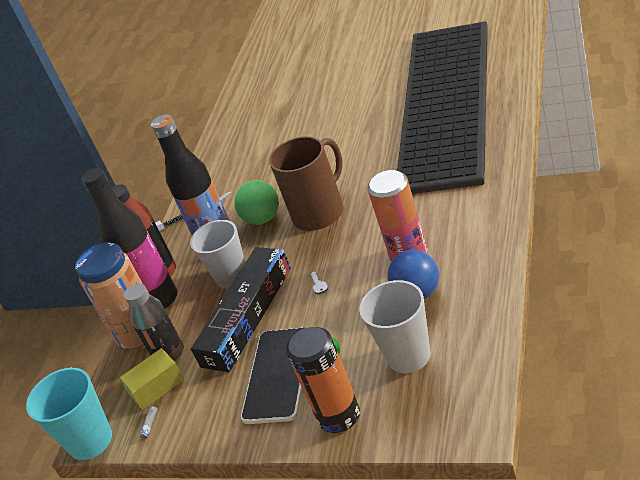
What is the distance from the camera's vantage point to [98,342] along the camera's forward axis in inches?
109.76

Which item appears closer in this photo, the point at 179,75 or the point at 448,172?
the point at 448,172

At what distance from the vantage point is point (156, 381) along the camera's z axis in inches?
51.49

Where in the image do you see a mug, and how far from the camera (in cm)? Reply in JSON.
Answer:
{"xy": [309, 182], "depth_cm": 143.6}

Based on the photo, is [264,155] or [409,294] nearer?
[409,294]

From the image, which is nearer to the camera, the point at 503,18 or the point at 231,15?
the point at 503,18

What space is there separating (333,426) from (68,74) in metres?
3.163

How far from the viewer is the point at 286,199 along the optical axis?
57.95 inches

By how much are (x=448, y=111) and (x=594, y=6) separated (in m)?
1.978

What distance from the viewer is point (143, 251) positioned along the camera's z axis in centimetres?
139.3

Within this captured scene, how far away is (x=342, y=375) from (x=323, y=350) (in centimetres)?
5.4

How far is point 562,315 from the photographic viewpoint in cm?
239.5

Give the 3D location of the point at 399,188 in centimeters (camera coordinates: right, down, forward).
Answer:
(10.1, -6.5, 129.3)

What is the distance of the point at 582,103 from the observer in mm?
2606

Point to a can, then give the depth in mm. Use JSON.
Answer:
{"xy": [323, 379], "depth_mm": 1135}

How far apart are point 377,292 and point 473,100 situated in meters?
0.493

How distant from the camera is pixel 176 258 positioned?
5.032 ft

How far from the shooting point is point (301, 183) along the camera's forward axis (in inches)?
56.50

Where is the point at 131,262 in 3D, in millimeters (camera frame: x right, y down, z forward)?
(-257, 31, 1392)
